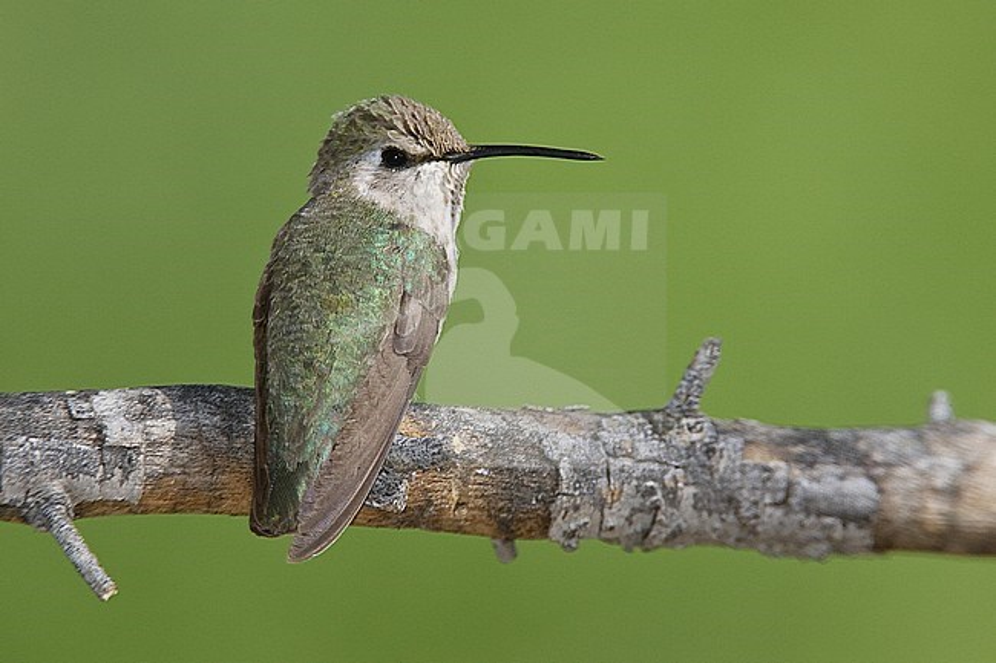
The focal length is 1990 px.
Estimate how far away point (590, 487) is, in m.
0.261
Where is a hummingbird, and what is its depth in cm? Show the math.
Location: (356, 311)
Opposite edges: (291, 559), (420, 104)
Size in the image = √((420 - 291)² + (559 - 104)²) = 473 px
Actual size ≈ 6.2 cm
Distance from the camera = focal length × actual size / size in the image = 1990 × 6.2 / 473 = 26.1 cm
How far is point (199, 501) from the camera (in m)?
0.250
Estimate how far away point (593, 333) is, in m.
0.353
